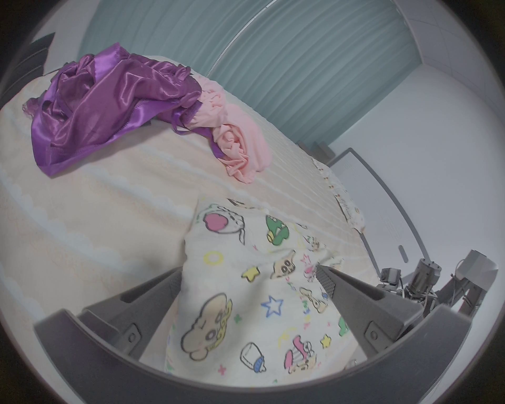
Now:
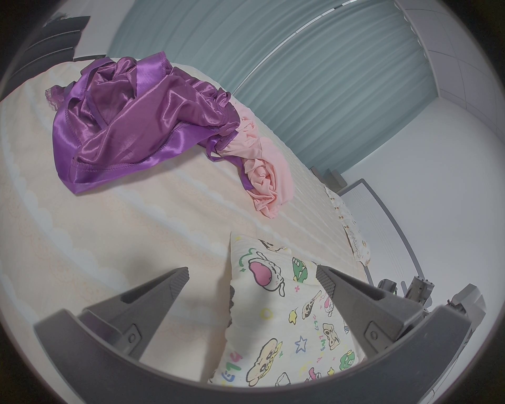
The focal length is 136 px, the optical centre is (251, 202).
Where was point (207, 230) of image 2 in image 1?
[172, 193]
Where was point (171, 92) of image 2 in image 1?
[127, 74]
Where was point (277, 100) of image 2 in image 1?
[253, 77]
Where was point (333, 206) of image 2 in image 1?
[322, 176]
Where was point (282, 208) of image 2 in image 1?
[261, 175]
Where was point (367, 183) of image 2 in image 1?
[355, 152]
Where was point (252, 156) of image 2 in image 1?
[219, 123]
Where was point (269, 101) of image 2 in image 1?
[246, 78]
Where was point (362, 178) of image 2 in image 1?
[350, 147]
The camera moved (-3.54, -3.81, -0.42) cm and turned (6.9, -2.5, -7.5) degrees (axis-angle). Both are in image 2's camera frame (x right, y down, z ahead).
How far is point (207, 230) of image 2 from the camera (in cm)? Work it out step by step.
Same point in image 1: (172, 193)
Lens distortion: too large to triangulate
Estimated depth: about 16.3 cm
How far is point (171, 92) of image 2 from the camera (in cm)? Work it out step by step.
Same point in image 1: (127, 74)
Lens distortion: too large to triangulate
Estimated depth: about 12.1 cm
